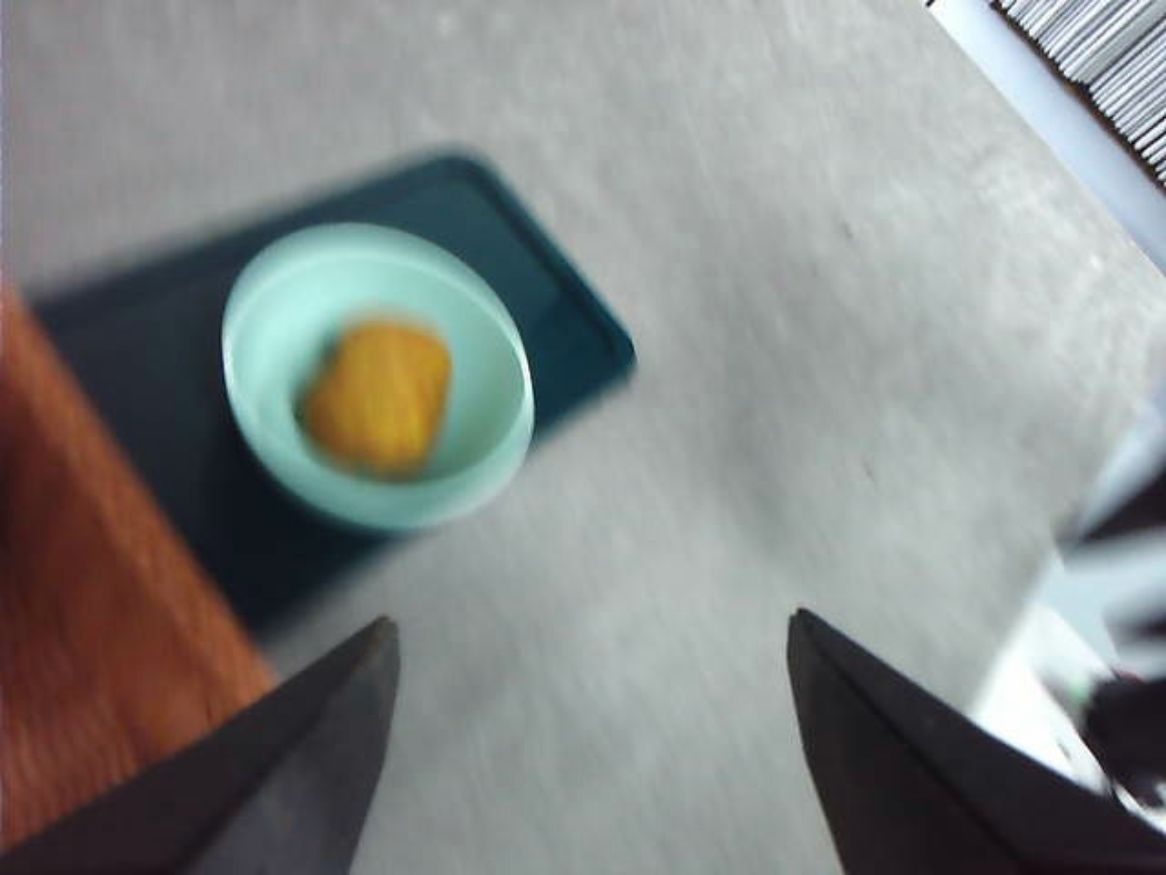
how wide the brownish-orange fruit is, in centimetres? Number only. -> 5.6
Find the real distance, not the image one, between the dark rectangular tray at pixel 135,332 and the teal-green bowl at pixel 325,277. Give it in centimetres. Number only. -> 8.2
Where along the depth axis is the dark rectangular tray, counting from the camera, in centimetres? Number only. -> 35.2
